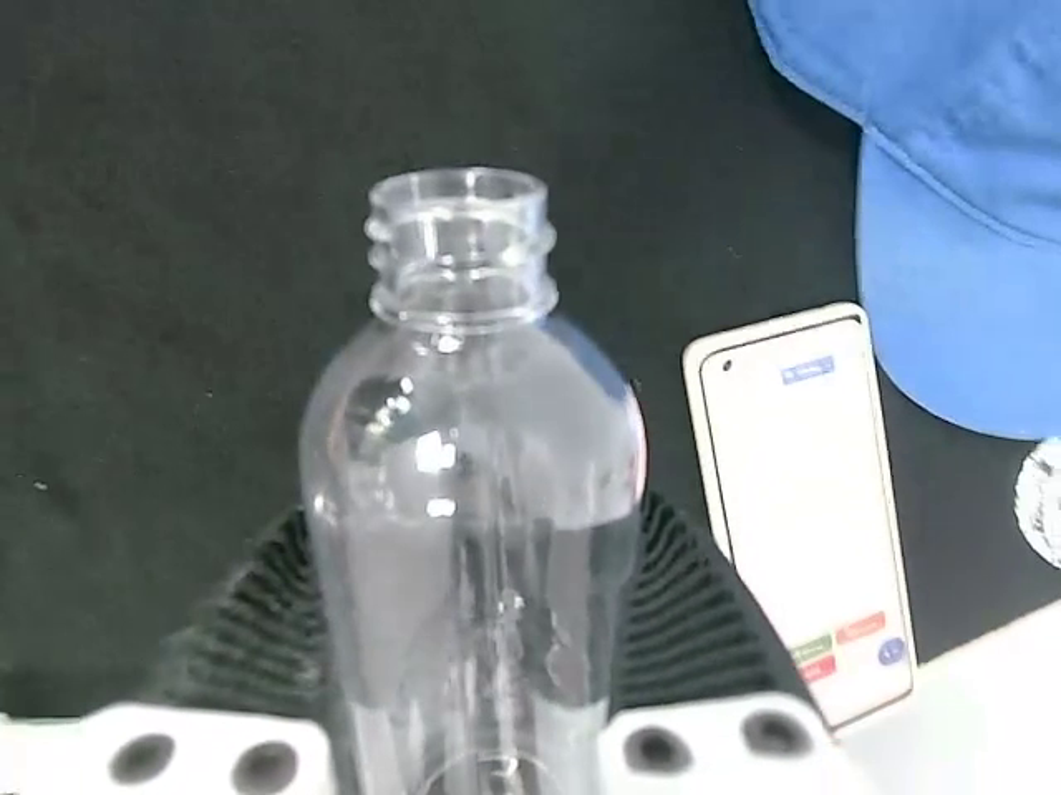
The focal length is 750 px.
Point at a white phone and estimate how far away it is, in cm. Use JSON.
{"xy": [796, 499], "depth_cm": 27.2}
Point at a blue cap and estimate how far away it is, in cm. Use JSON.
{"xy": [945, 184], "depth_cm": 27.6}
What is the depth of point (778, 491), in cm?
27.0
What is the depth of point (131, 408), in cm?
20.9
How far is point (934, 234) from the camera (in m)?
0.280
